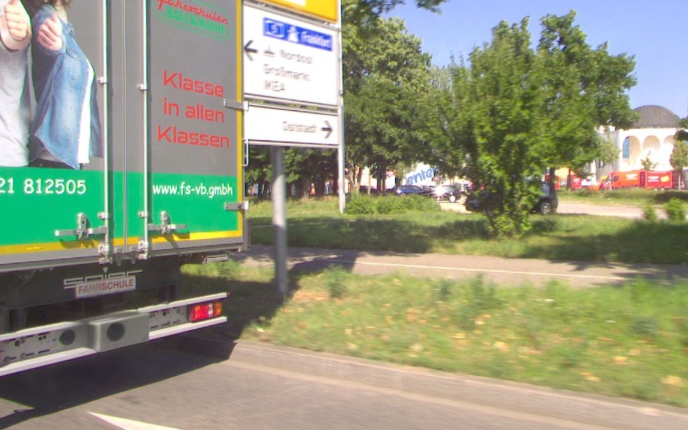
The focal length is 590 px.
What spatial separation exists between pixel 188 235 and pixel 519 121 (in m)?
10.0

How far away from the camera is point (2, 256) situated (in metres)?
3.60

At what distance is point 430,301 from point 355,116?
35.1 m

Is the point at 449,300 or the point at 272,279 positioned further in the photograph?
the point at 272,279

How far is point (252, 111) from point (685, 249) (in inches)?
441

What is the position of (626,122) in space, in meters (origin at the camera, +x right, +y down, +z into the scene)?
(10.23, -3.21, 20.57)

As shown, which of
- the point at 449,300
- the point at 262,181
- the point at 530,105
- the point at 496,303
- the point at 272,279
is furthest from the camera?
the point at 530,105

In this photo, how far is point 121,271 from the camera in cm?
458

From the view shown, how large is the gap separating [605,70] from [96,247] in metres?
19.7

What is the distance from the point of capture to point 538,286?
358 inches

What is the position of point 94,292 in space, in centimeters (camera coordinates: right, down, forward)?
(-176, 53, 439)

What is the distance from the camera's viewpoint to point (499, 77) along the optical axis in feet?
43.1

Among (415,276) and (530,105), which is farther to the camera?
(530,105)

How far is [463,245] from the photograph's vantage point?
14.3m

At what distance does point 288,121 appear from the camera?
26.2ft

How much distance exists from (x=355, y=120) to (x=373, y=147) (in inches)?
91.2

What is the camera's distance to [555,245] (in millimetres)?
13808

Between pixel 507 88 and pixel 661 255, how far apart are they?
4.63 meters

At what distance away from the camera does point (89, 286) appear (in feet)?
14.3

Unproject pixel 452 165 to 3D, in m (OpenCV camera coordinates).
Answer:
(2.68, -1.17, 14.34)

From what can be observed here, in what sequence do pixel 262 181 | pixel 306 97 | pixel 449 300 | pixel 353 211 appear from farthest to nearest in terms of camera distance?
pixel 353 211 → pixel 306 97 → pixel 449 300 → pixel 262 181

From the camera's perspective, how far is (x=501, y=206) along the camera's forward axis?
14.9 metres
